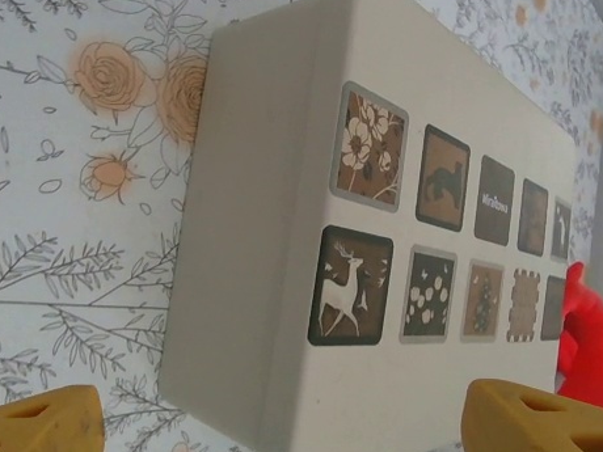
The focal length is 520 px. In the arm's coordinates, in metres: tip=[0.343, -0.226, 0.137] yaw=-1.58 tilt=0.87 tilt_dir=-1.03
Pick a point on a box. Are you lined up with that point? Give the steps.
Box: at (252, 216)
Going straight down, the gripper lands at: (31, 311)
Error right in the picture ~ 0.062 m
Error up in the picture ~ 0.033 m
Picture right, in the arm's axes = (cos(yaw), sin(yaw)) = (cos(-1.58), sin(-1.58)) = (-0.009, -1.000)
Picture up, in the arm's axes = (-sin(yaw), cos(yaw)) = (1.000, -0.009)
Move = error right * picture right + error up * picture up = 0.062 * (-0.009, -1.000) + 0.033 * (1.000, -0.009) = (0.032, -0.062) m
Goal = tip + move = (0.343, -0.226) + (0.032, -0.062) = (0.375, -0.288) m
Distance to move = sqrt(0.032**2 + (-0.062)**2) = 0.070 m
Lined up (within 0.02 m)? 0.070 >= 0.02, so no
